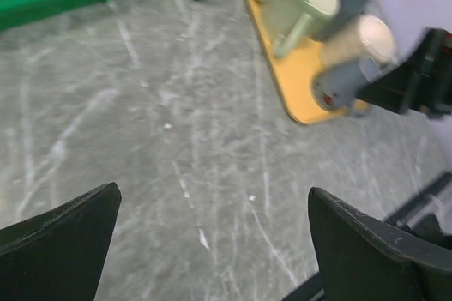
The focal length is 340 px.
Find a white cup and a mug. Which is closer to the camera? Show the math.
White cup: pixel (366, 37), depth ≈ 50.8 cm
Mug: pixel (304, 5), depth ≈ 45.1 cm
Comparison: 45.1 < 50.8
Answer: mug
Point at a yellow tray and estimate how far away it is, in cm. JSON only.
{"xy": [293, 71], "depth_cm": 53.2}
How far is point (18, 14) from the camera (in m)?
0.31
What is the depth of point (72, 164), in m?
0.34
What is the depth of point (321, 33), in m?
0.56
